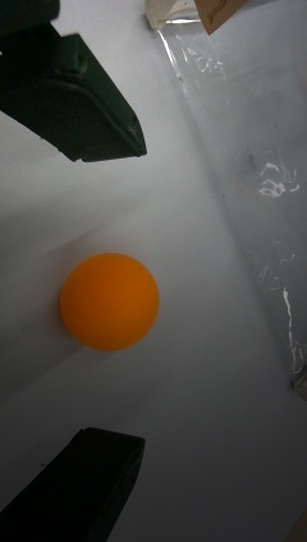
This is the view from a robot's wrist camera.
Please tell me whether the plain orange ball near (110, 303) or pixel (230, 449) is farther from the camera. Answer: pixel (230, 449)
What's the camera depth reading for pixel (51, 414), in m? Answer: roughly 0.122 meters
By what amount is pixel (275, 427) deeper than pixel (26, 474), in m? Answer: roughly 0.074 meters
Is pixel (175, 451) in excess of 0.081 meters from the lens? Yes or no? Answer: yes
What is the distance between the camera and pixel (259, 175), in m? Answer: roughly 0.176 meters
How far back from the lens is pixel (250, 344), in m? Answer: roughly 0.178 meters
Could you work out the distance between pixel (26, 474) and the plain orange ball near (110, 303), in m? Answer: roughly 0.088 meters
